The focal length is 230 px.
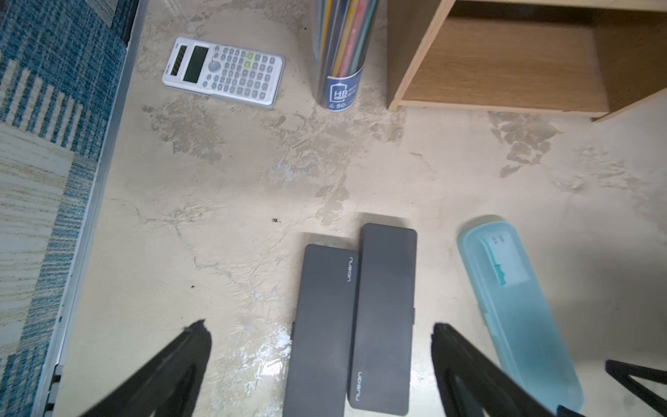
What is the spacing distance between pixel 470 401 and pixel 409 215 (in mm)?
260

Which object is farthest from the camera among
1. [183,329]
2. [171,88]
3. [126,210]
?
[171,88]

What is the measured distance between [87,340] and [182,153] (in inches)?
9.88

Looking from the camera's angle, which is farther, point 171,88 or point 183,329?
point 171,88

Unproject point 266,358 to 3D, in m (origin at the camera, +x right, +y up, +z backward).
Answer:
(-0.070, -0.181, -0.290)

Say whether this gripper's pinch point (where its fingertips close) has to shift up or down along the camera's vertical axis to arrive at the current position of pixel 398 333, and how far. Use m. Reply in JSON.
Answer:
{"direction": "down", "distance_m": 0.094}

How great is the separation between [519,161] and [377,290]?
279 mm

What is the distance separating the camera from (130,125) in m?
0.346

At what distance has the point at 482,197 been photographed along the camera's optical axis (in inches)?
13.02

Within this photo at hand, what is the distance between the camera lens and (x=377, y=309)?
10.91 inches

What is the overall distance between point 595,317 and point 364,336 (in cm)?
30.8

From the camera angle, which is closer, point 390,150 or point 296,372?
point 296,372

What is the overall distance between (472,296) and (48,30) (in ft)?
2.136

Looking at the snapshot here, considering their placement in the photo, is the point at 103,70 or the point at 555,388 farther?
the point at 103,70

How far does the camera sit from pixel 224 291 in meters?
0.304

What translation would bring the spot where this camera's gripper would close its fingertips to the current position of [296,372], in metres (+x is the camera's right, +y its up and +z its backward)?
(-0.030, -0.130, -0.169)

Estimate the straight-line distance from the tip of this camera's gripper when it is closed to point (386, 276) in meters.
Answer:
0.207

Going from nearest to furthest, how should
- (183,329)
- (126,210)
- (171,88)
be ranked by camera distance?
1. (183,329)
2. (126,210)
3. (171,88)

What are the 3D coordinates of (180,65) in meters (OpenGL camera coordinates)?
(-0.212, 0.192, -0.348)

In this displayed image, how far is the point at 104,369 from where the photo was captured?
285 millimetres

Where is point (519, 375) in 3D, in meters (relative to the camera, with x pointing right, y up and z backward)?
(0.233, -0.192, -0.276)

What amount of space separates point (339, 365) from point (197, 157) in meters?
0.316

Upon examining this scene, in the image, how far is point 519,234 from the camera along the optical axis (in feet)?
1.057

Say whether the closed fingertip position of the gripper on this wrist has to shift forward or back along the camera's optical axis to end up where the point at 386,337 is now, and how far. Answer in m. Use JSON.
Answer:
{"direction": "forward", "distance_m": 0.177}

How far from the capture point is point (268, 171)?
0.334 metres

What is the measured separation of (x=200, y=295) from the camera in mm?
303

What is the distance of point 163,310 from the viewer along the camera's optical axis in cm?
29.8
